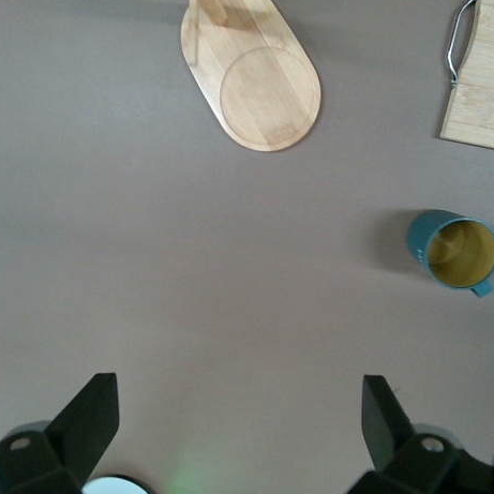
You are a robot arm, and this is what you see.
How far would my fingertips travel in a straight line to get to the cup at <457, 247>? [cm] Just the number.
45

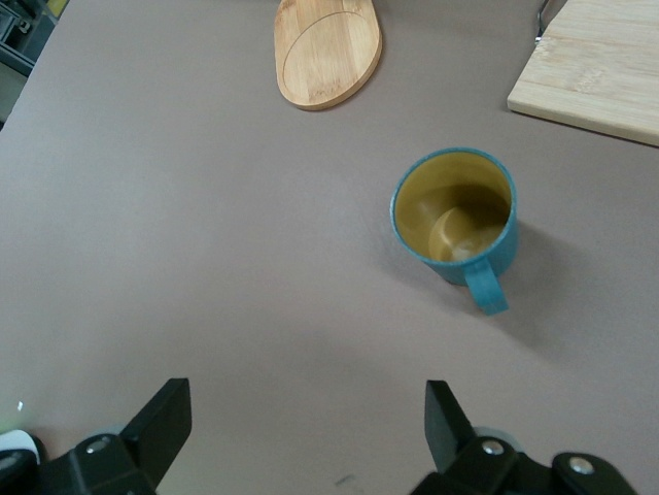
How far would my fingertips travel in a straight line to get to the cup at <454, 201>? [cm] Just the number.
24

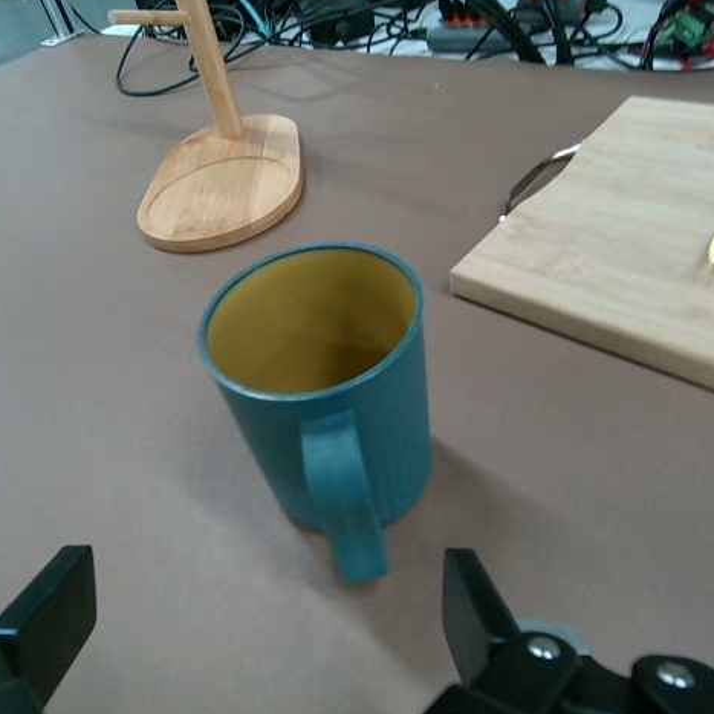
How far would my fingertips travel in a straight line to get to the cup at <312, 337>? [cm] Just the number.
13

